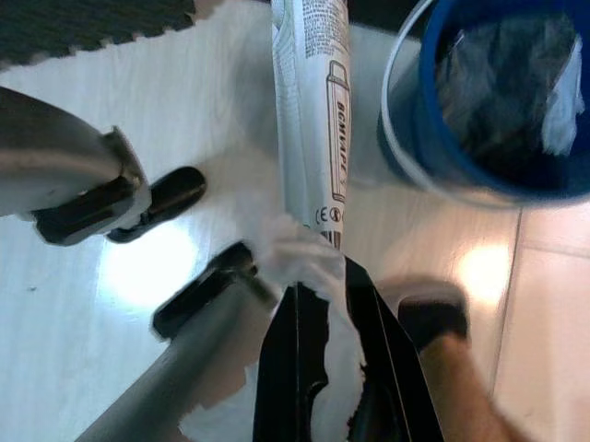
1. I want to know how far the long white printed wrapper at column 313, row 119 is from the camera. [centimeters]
Around 13.1 cm.
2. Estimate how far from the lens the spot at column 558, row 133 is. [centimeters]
It's about 50.8 cm away.
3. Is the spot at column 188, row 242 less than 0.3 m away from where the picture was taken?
No.
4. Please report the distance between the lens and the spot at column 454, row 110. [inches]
The spot at column 454, row 110 sits about 21.1 in away.
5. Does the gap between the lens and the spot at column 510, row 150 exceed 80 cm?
No.
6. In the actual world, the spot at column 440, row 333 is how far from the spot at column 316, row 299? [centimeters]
Estimated: 55.5 cm.
